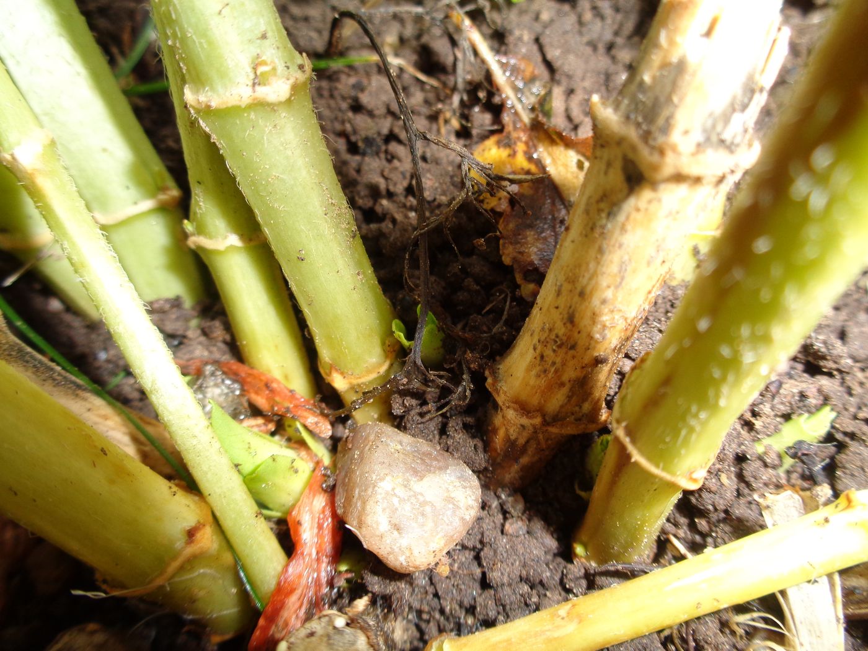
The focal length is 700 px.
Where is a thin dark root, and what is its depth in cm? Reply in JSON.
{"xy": [425, 225], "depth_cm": 12.8}
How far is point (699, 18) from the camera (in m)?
0.078
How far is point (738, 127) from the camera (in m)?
0.080
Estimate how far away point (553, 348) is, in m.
0.107
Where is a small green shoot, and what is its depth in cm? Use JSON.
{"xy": [262, 464], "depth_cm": 12.6}
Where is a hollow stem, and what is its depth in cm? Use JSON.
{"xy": [239, 258], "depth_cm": 13.6}
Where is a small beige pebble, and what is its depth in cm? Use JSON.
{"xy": [403, 496], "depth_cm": 11.9}
